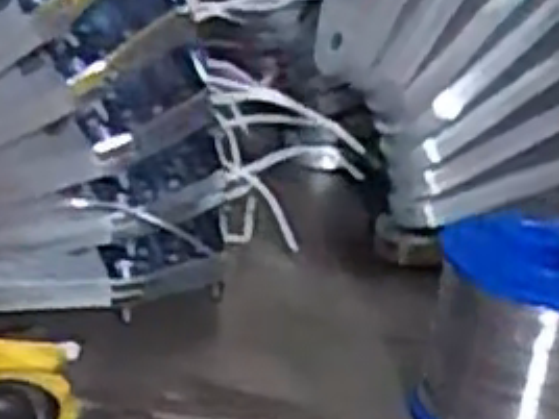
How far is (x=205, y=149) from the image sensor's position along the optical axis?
1.548 ft

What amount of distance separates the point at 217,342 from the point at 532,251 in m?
0.119

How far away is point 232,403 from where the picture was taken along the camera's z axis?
1.407 feet

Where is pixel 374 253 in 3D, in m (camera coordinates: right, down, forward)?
(0.040, 0.018, 0.546)

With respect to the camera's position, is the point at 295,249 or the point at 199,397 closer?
the point at 199,397

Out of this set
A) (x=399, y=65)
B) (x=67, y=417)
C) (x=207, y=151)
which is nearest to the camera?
(x=67, y=417)

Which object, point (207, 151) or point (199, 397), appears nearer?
point (199, 397)

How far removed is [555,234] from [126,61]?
0.519 feet

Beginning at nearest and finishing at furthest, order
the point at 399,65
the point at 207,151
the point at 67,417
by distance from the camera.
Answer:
the point at 67,417 → the point at 207,151 → the point at 399,65

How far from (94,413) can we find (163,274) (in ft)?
0.233

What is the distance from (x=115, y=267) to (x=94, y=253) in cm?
1.1

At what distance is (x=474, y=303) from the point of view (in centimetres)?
42.2

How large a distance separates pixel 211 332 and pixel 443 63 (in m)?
0.144

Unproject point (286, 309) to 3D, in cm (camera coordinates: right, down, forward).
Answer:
(0.3, 3.8, 49.8)

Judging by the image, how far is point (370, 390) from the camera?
458mm

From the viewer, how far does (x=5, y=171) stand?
444 mm

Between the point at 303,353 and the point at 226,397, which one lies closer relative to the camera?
the point at 226,397

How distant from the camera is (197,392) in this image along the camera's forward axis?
1.407ft

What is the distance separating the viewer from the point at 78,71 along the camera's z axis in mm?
421

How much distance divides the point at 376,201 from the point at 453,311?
0.500ft

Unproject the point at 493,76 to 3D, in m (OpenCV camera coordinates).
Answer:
(0.087, -0.055, 0.536)

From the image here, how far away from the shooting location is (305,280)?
0.522m

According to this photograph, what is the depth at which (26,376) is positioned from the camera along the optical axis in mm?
404
